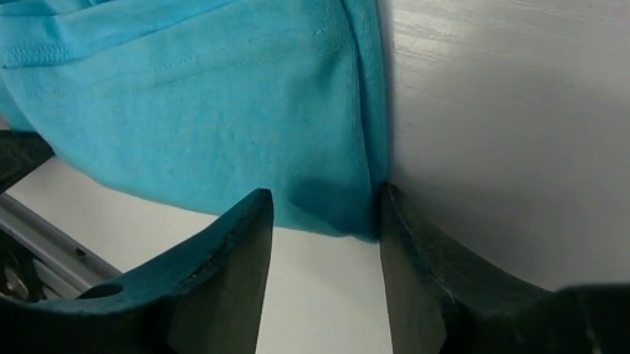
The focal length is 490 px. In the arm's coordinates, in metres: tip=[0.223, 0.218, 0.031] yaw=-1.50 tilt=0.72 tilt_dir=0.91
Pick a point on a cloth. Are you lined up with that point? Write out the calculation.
Cloth: at (170, 19)
Going straight down, the gripper lands at: (328, 195)
Offset right in the picture ≈ -0.057 m
Offset up in the picture ≈ 0.048 m
Picture right, in the arm's axes = (cos(yaw), sin(yaw)) = (cos(-1.50), sin(-1.50)) = (0.071, -0.997)
Picture up, in the arm's axes = (-sin(yaw), cos(yaw)) = (0.997, 0.071)
Move = offset right × picture right + offset up × picture up = -0.057 × (0.071, -0.997) + 0.048 × (0.997, 0.071) = (0.044, 0.060) m
Goal = tip + move = (0.223, 0.218) + (0.044, 0.060) = (0.267, 0.278) m
Distance to move = √(0.044² + 0.060²) = 0.074 m
Lined up (within 0.02 m)? 0.074 ≥ 0.02, so no
